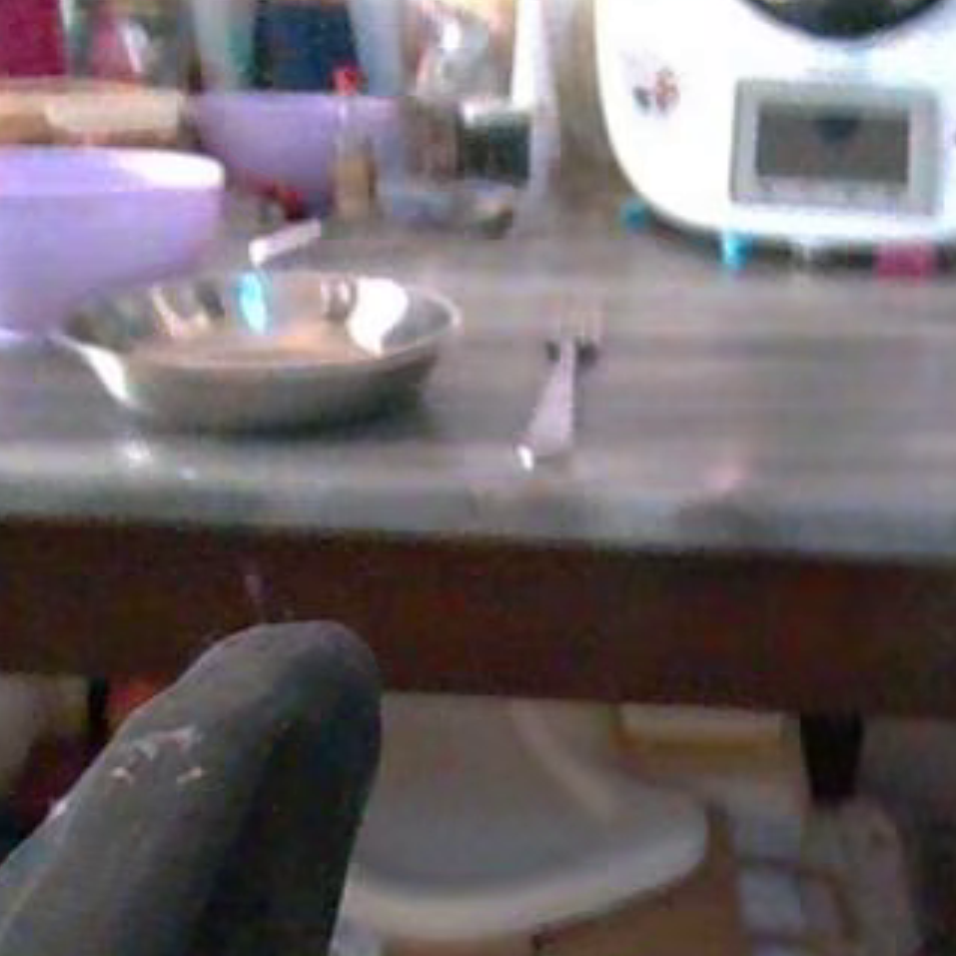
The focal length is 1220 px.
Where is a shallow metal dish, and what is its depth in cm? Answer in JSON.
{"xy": [253, 337], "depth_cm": 46.1}
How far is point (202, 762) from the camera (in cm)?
7.0
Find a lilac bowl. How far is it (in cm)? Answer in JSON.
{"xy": [4, 235], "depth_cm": 43.8}
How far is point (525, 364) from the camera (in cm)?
48.7
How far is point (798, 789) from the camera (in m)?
0.95
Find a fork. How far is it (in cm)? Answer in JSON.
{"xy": [543, 445], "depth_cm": 39.9}
